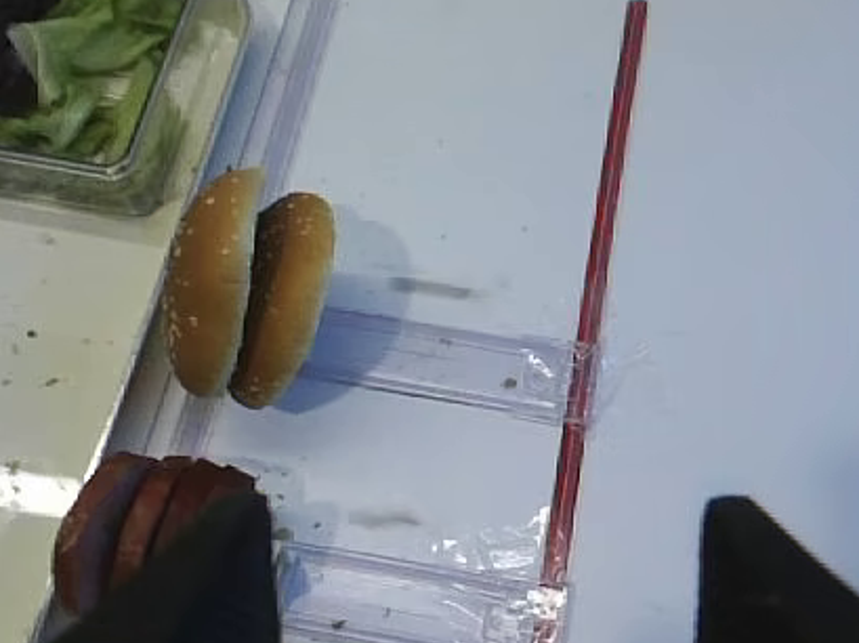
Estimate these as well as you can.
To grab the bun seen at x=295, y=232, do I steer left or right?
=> left
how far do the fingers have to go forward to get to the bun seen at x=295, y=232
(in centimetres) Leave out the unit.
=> 28.8
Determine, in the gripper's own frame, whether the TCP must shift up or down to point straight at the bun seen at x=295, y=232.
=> down
